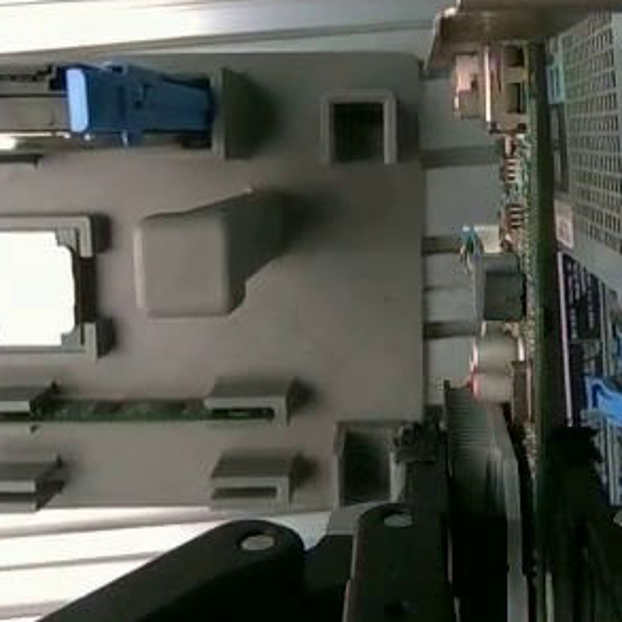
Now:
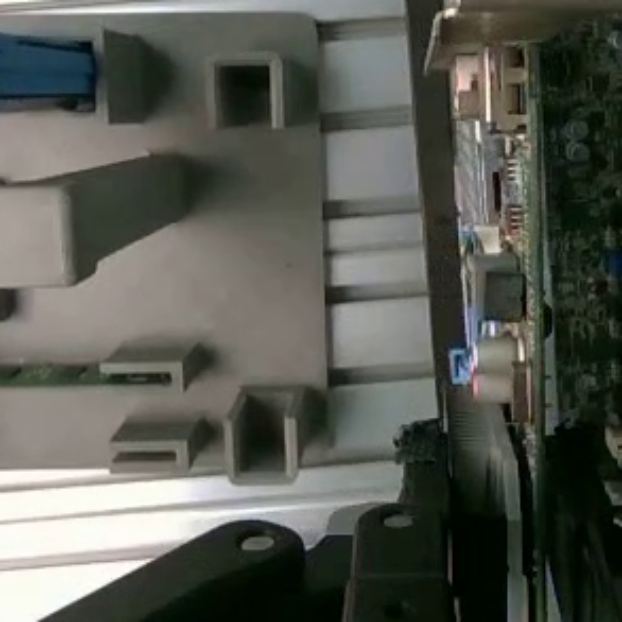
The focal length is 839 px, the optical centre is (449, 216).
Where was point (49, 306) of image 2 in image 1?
[150, 341]
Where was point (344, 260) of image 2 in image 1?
[440, 295]
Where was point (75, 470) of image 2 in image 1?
[175, 506]
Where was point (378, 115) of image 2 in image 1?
[474, 153]
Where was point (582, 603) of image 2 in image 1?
on the gripper
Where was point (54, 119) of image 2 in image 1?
[166, 156]
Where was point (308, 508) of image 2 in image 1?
hidden
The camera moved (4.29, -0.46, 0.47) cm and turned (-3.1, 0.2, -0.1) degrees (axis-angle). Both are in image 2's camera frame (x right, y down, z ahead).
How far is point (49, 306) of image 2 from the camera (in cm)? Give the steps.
Same point in image 1: (150, 341)
Lens distortion: small
With the camera's turn undone = (150, 341) rotated by (3.1, -0.2, 0.1) degrees = (148, 295)
Disparity in x = 148 − 49 = 99 px
Pixels from centre = 148 − 449 = -301 px
Depth = (focal length × move right − pixels from centre × move ahead) / disparity = (839 × 4.29 − (-301) × 0.47) / 99 = (3599.31 − (-141.47)) / 99 = 3740.78 / 99 = 37.8 cm
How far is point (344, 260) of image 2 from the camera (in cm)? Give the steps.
Same point in image 1: (440, 295)
Lens distortion: small
With the camera's turn undone = (440, 295) rotated by (3.1, -0.2, 0.1) degrees = (437, 249)
Disparity in x = 437 − 344 = 93 px
Pixels from centre = 437 − 449 = -12 px
Depth = (focal length × move right − pixels from centre × move ahead) / disparity = (839 × 4.29 − (-12) × 0.47) / 93 = (3599.31 − (-5.64)) / 93 = 3604.95 / 93 = 38.8 cm
